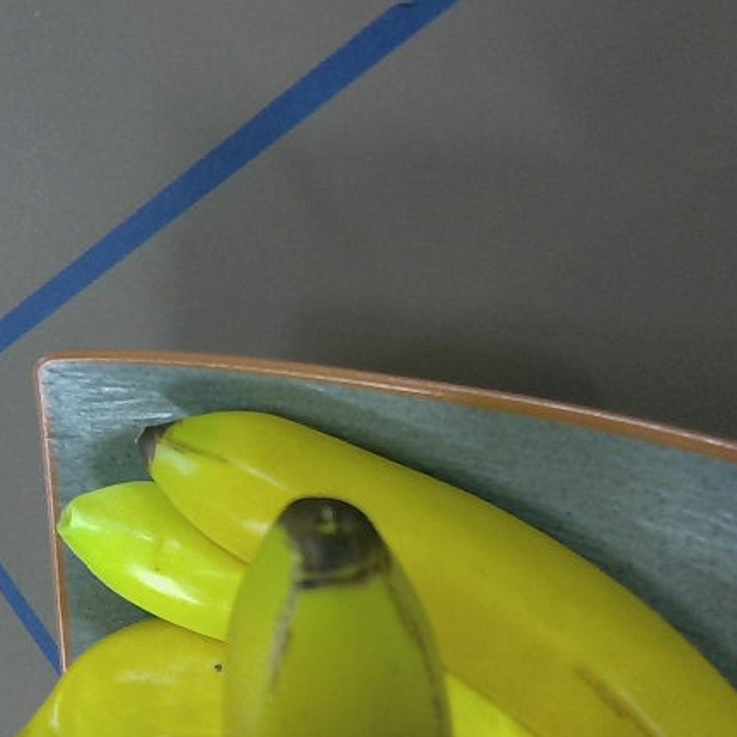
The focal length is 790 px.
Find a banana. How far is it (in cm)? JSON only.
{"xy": [335, 695], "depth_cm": 14.3}
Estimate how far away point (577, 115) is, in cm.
22.0
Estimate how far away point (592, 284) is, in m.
0.23
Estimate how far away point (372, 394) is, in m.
0.20
